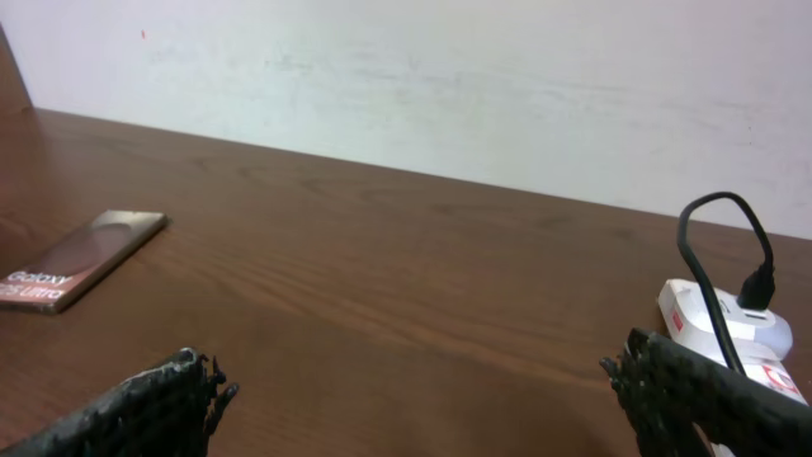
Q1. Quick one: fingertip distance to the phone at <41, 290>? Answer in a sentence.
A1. The separation between the fingertips and the phone at <41, 290> measures 0.398 metres.

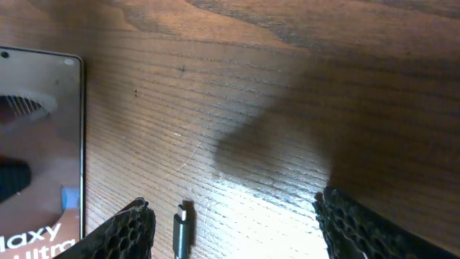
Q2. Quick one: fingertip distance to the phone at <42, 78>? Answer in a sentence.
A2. The separation between the fingertips and the phone at <42, 78> measures 0.144 metres.

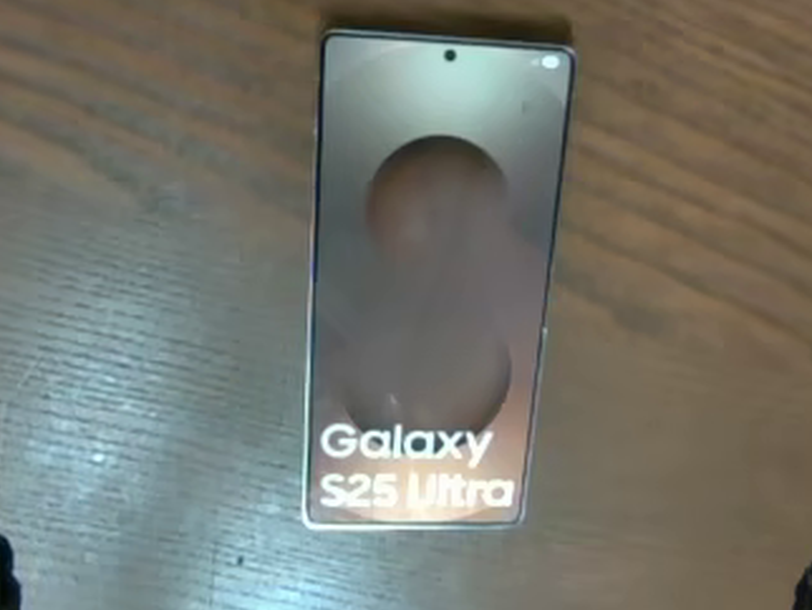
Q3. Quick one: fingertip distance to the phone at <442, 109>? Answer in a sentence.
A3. The separation between the fingertips and the phone at <442, 109> measures 0.175 metres.

